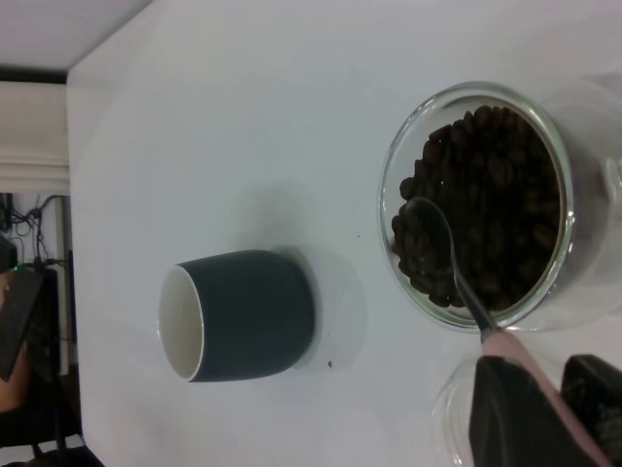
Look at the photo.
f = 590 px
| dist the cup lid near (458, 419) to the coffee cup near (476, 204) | 6.0 inches |
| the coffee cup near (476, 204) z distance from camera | 8.5 inches |
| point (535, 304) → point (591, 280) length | 3.2 inches |
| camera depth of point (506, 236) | 8.3 inches |
